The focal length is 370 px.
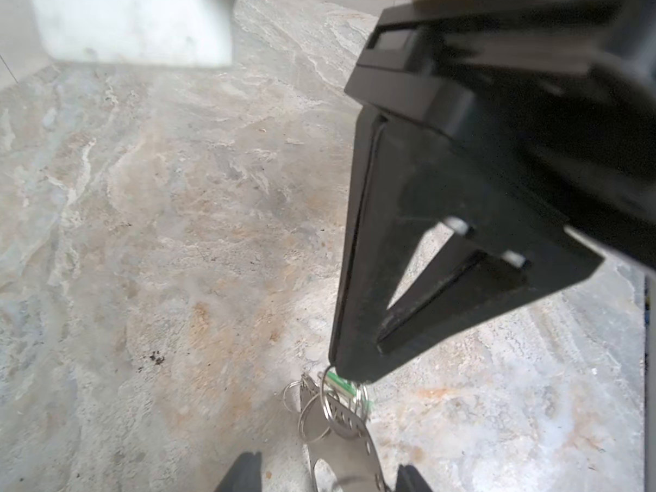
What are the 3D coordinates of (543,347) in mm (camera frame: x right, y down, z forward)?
(168, 75, 285)

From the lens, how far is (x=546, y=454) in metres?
0.239

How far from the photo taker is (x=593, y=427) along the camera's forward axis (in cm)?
25.1

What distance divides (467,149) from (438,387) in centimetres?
22.4

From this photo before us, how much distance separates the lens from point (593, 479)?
0.232m

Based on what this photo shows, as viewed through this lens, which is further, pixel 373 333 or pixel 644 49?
pixel 373 333

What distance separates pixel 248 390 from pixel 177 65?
0.747 feet

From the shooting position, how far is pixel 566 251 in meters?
0.093

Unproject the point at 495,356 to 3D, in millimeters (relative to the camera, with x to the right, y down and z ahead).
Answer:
(128, 80, 277)

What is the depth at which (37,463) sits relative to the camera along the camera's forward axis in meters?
0.219

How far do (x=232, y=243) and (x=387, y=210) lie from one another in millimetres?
261

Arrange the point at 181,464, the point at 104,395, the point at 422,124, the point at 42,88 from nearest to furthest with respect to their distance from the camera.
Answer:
the point at 422,124, the point at 181,464, the point at 104,395, the point at 42,88

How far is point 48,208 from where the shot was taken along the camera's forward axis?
0.339m

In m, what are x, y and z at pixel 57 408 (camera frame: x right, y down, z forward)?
(-0.180, 0.101, 0.238)

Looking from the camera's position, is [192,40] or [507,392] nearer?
[192,40]

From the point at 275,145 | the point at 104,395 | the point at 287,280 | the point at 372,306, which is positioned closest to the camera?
the point at 372,306

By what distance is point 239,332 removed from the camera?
0.277m

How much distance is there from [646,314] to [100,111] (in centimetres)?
58.5

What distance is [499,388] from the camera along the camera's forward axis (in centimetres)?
26.3

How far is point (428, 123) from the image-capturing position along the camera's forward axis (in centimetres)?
7.6

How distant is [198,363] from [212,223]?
0.418ft

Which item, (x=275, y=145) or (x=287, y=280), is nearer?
(x=287, y=280)

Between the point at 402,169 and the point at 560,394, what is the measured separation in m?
0.266
